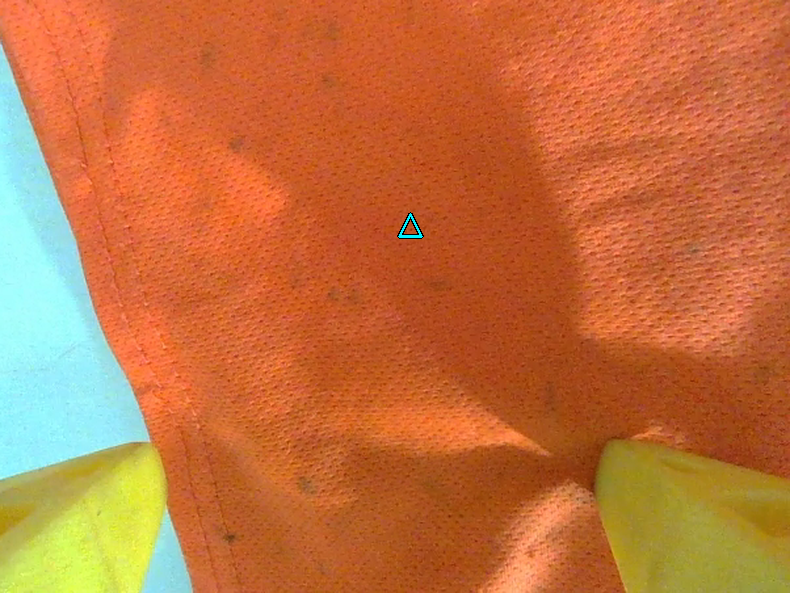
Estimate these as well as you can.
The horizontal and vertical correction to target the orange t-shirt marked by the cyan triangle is 5 mm to the right and 40 mm up.
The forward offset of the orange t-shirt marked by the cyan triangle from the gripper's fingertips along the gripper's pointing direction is 18 mm.
